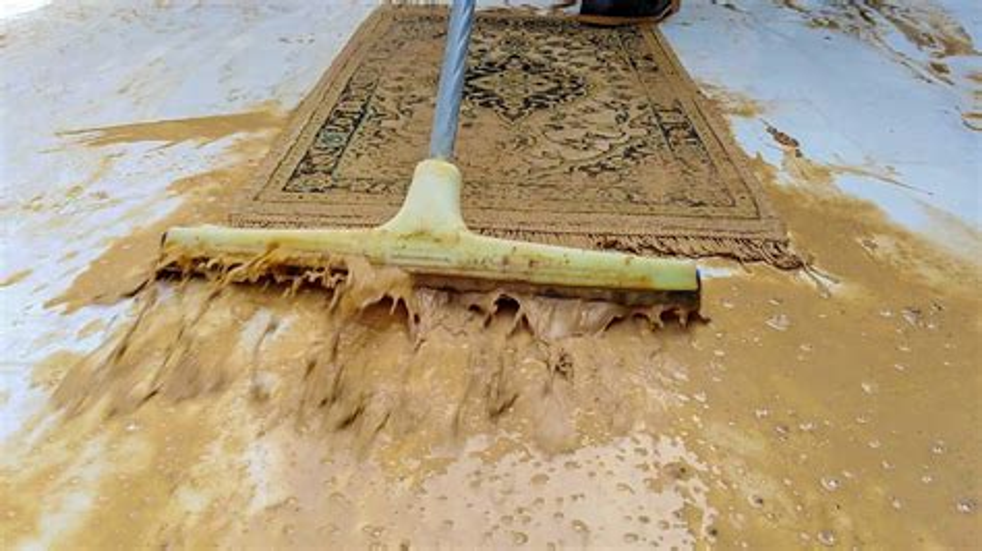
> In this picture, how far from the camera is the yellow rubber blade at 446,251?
I'd estimate 1.068 m.
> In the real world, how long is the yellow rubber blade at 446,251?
Maybe 0.450 m.
